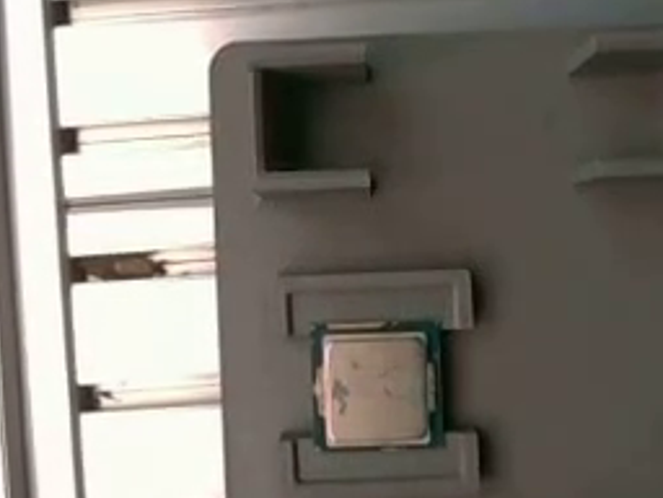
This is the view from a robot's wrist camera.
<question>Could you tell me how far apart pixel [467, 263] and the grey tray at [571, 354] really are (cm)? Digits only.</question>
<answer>4.1</answer>
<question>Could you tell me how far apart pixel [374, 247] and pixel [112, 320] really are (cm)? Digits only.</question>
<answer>8.4</answer>
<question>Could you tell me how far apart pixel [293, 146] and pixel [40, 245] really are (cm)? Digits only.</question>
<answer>8.5</answer>
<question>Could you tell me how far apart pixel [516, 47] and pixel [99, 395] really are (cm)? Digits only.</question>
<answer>16.7</answer>
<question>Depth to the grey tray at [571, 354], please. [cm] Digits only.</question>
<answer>30.7</answer>
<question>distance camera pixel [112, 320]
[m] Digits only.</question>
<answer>0.320</answer>
